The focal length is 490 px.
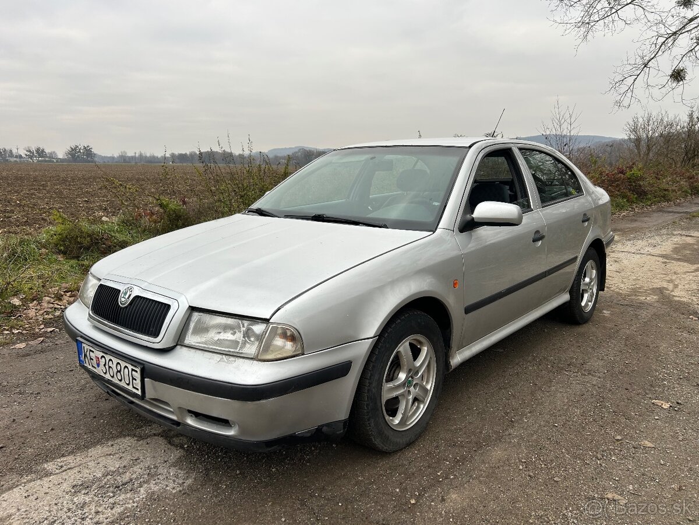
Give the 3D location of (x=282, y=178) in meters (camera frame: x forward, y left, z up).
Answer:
(7.59, 1.03, 1.28)

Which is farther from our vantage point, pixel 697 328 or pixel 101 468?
pixel 697 328

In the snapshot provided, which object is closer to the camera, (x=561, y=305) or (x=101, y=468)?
(x=101, y=468)

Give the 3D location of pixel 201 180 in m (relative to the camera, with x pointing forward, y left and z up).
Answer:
(7.59, 2.27, 1.25)

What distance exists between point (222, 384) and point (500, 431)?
5.35 feet

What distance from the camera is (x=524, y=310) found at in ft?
11.6

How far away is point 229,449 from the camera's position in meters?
2.58

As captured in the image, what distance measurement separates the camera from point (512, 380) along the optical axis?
340 cm

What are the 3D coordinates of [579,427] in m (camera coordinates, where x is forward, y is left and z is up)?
(2.77, -1.29, -0.93)

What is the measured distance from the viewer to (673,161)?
20.7 meters

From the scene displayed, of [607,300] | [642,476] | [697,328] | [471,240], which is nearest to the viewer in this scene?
[642,476]

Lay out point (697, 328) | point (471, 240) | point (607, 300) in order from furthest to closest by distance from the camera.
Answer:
point (607, 300) → point (697, 328) → point (471, 240)

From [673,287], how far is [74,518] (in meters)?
6.00

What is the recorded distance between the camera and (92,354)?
242 centimetres

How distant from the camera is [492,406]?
3033mm

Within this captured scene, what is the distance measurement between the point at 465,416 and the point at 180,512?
163 cm

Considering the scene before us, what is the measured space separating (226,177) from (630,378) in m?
5.91

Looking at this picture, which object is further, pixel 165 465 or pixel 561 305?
pixel 561 305

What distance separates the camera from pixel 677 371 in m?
3.48

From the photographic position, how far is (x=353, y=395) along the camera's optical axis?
2.21m

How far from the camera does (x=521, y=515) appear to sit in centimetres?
209

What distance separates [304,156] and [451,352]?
395 centimetres

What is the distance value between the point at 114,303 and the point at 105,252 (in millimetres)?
4945
